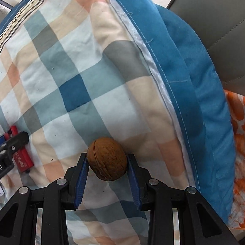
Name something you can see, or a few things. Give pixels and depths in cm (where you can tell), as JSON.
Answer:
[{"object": "walnut", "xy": [107, 158], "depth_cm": 9.6}, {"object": "grey chair", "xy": [234, 33]}]

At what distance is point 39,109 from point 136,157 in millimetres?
115

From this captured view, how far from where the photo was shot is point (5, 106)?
0.127 metres

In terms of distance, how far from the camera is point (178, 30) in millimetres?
99

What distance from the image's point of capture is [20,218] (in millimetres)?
34

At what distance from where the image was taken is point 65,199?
5.9 centimetres

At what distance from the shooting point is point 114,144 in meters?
0.104

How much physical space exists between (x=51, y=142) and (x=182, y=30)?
0.612ft

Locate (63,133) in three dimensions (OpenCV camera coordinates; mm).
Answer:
(-60, 11, 122)

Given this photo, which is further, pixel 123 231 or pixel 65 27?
pixel 123 231

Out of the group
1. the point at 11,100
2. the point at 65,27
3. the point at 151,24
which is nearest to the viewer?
the point at 151,24

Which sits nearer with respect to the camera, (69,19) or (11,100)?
(69,19)

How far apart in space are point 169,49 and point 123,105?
5.7 centimetres

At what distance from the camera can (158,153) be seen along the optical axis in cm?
11.0

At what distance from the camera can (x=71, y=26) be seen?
9.2 cm

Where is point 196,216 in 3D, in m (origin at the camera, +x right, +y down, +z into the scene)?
(0.040, 0.048, 0.046)

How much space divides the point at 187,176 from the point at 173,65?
81mm

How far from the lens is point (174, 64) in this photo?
0.243 feet
